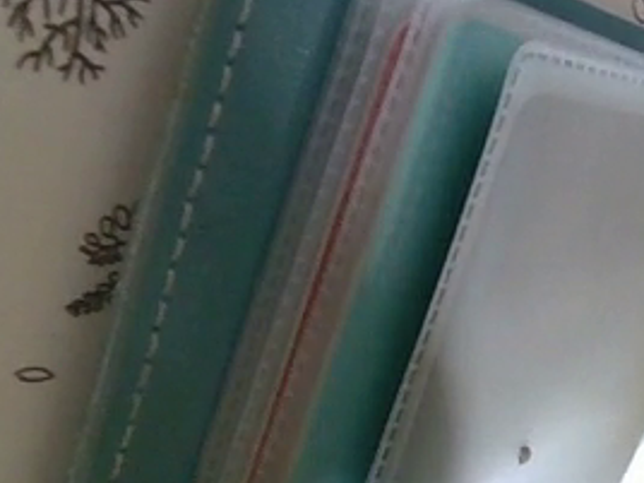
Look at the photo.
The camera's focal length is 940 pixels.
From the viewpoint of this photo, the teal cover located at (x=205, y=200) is 8.7 cm away.
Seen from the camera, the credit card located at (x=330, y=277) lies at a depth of 9.0 cm.
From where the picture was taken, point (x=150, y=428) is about 9.2 cm away.
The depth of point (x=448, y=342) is 9.6 cm.
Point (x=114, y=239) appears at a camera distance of 8.5 cm.
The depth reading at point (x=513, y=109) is 8.9 cm.
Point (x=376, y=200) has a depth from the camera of 8.8 cm.
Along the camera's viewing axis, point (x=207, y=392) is 9.4 cm out.
